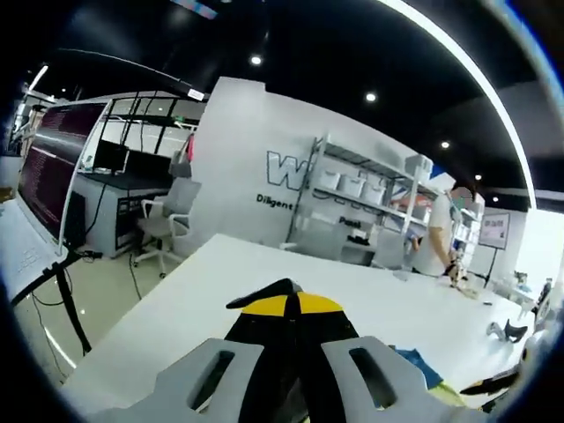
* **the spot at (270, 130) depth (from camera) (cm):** 256
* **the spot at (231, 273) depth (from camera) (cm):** 57
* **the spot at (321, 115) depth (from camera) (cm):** 266
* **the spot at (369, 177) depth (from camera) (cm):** 287
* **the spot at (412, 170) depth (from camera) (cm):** 248
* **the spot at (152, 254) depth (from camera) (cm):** 155
